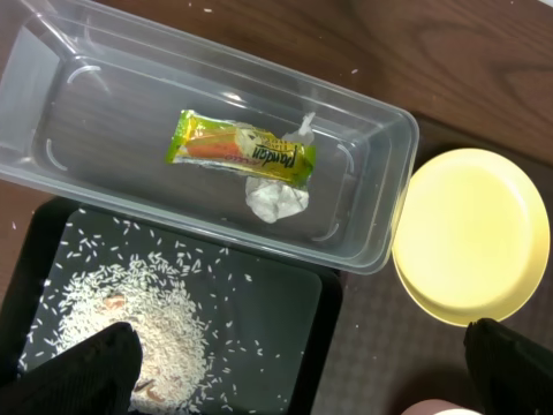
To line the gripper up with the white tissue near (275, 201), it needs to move 0.022 m left.
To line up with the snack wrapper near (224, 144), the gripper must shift left.
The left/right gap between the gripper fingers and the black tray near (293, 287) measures 0.006 m left.
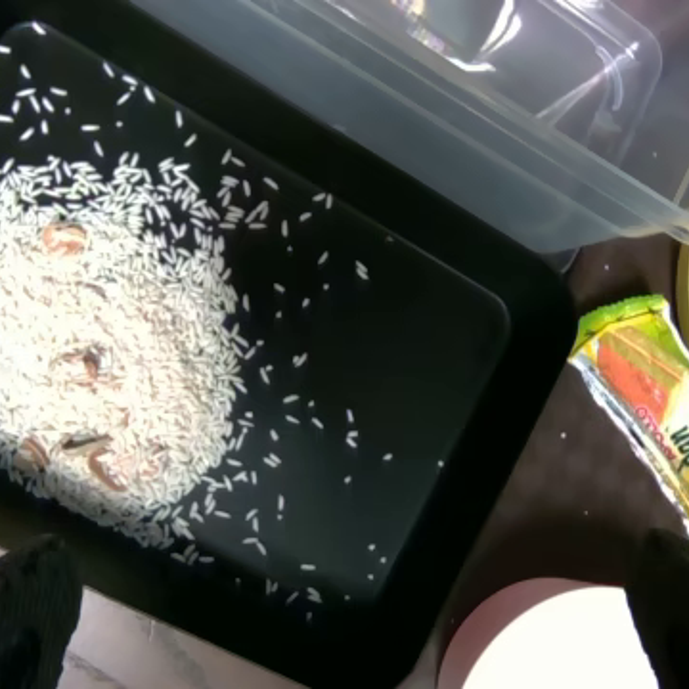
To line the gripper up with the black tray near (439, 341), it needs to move 0.042 m right.
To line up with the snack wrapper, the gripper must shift right.
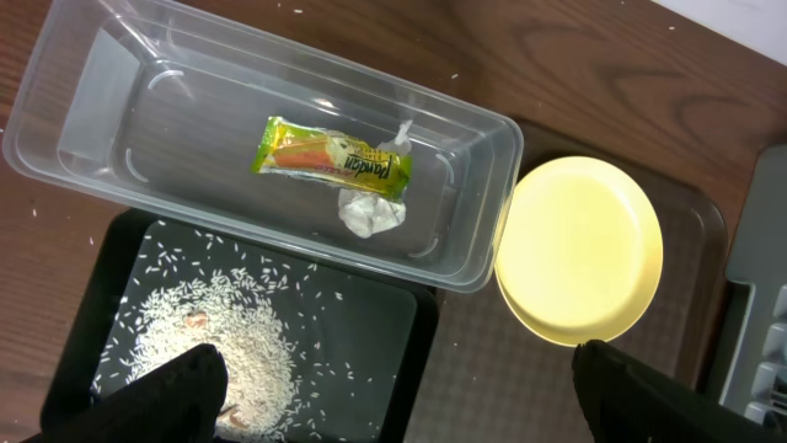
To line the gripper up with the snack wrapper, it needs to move 0.074 m left.
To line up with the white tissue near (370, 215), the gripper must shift left.
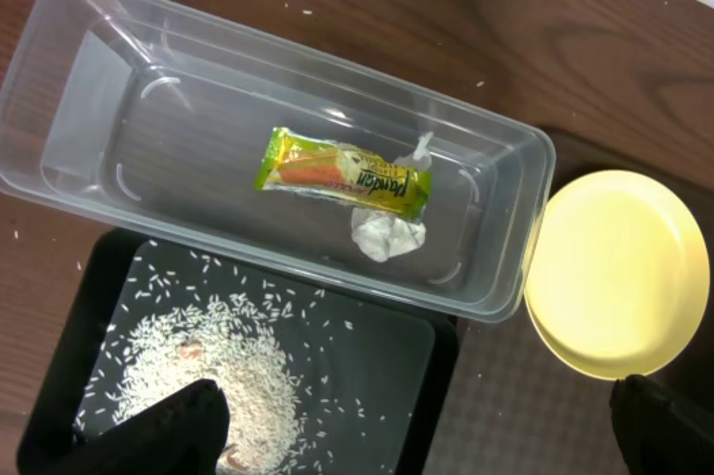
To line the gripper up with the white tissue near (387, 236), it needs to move 0.022 m left.
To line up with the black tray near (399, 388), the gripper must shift left.
